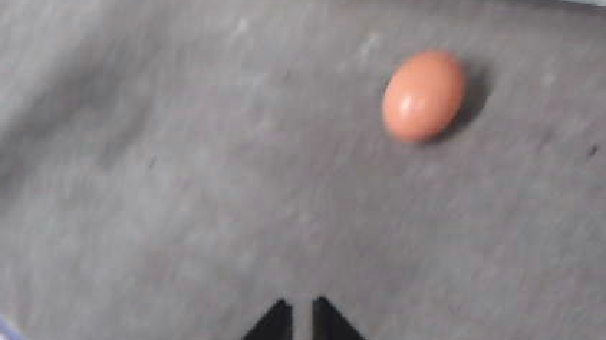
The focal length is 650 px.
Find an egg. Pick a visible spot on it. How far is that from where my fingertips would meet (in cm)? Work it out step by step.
Where the fingertips would meet: at (303, 318), depth ≈ 12.3 cm
Egg: at (424, 98), depth ≈ 36.4 cm
Forward = object depth - fingertip depth = 36.4 - 12.3 = 24.1 cm
Right of the fingertips ≈ 7.0 cm
Down from the fingertips ≈ -6.6 cm
Total distance = sqrt(forward^2 + right^2 + down^2) = sqrt(24.1^2 + 7.0^2 + (-6.6)^2) = 25.9 cm
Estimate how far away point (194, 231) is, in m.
0.433
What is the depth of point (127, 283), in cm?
43.5
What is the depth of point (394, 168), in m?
0.392
